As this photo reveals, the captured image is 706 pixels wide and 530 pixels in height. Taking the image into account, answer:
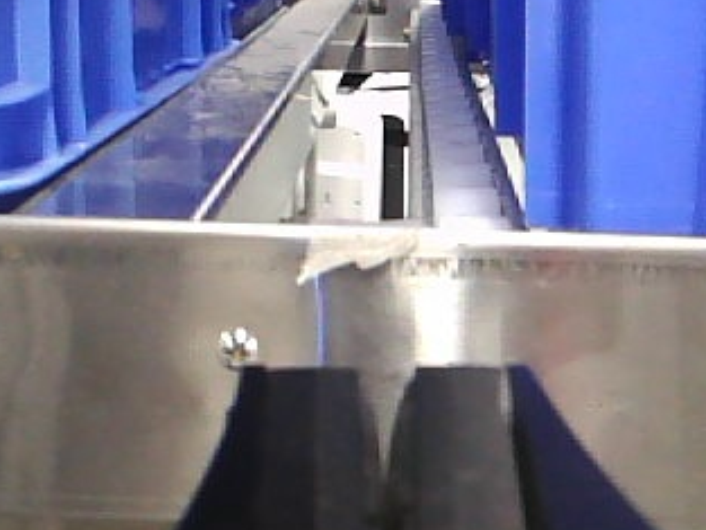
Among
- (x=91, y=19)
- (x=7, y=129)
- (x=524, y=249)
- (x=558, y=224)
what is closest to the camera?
(x=524, y=249)

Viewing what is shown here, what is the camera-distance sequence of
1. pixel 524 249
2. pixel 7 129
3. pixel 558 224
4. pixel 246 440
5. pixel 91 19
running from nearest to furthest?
1. pixel 246 440
2. pixel 524 249
3. pixel 558 224
4. pixel 7 129
5. pixel 91 19

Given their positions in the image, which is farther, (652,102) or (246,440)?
(652,102)

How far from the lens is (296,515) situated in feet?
0.30

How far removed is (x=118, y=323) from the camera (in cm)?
23.5

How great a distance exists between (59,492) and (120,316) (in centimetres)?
4.3

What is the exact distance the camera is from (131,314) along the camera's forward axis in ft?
0.77

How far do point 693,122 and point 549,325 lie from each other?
6.0 centimetres

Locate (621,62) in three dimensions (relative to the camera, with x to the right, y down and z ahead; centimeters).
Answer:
(5.9, -4.5, 24.1)

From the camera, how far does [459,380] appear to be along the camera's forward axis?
110 millimetres

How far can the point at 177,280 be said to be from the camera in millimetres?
231

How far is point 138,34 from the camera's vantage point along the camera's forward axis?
445 mm

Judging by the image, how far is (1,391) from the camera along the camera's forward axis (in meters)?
0.24

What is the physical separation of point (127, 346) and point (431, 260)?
0.07 metres

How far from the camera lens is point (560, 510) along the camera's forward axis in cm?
9.0

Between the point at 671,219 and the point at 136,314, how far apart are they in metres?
0.12

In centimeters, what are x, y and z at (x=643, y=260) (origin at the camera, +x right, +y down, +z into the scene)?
(6.0, -0.1, 22.7)

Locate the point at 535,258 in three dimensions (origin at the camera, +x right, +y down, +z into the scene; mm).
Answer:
(38, -1, 228)

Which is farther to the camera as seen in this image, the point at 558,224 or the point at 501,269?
the point at 558,224

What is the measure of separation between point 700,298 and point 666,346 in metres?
0.01

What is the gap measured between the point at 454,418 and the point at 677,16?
164mm

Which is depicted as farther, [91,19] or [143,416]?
[91,19]

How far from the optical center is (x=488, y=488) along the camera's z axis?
95 mm
